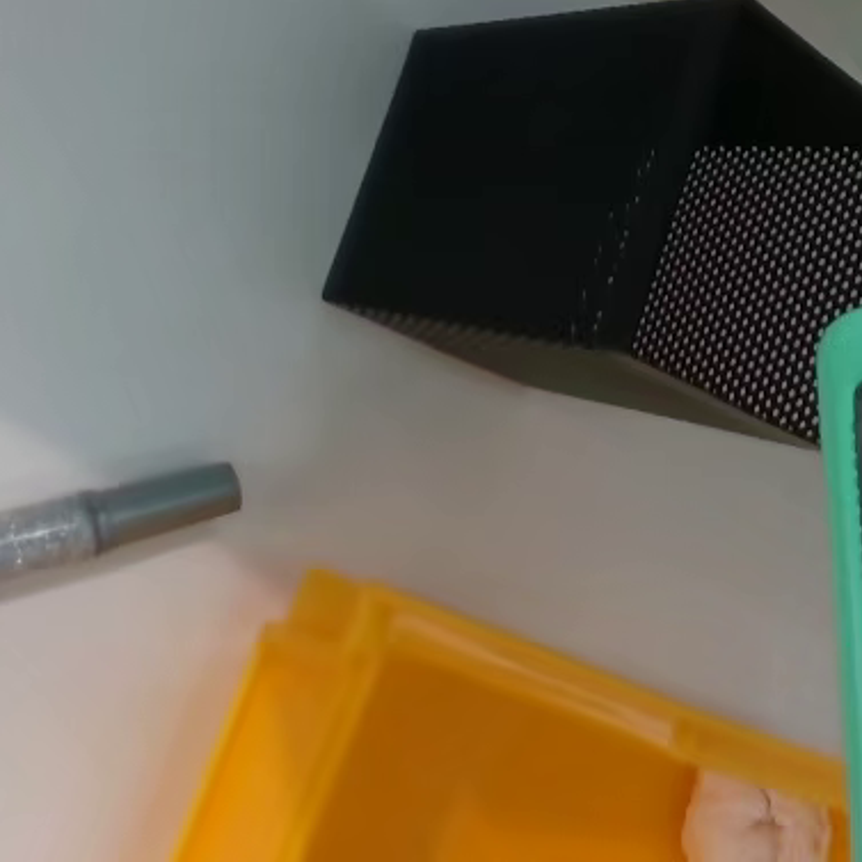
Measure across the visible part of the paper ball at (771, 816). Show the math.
Physical size ≈ 4.1 cm
Edges: (684, 816), (828, 816)
Apparent size = 828 - 684 = 144 px
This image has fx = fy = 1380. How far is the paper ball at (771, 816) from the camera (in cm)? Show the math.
Distance = focal length · physical size / apparent size = 1380 · 4.1 / 144 = 39.3 cm
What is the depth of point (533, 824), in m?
0.380
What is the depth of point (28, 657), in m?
0.291
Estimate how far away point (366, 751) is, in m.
0.343
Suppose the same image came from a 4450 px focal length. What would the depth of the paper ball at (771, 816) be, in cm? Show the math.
Distance = focal length · physical size / apparent size = 4450 · 4.1 / 144 = 126.7 cm
